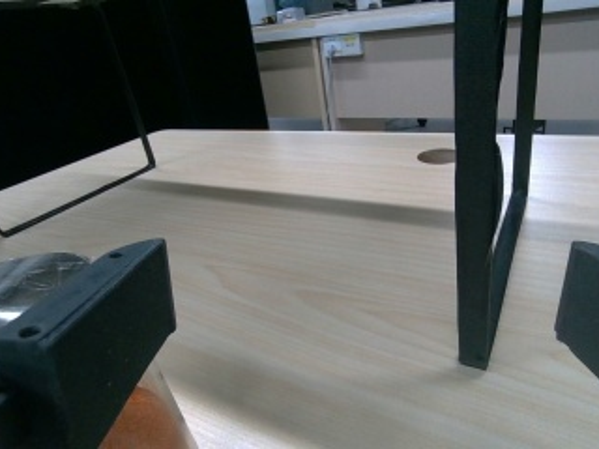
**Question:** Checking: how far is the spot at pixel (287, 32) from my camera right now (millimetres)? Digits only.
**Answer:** 1825

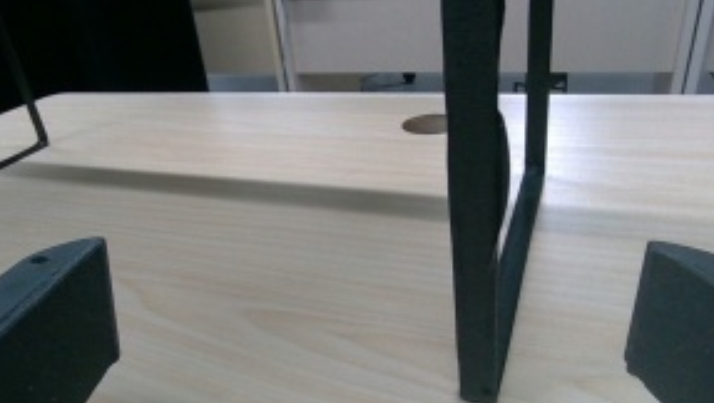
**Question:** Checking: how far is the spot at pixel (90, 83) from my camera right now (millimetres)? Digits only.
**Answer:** 1252

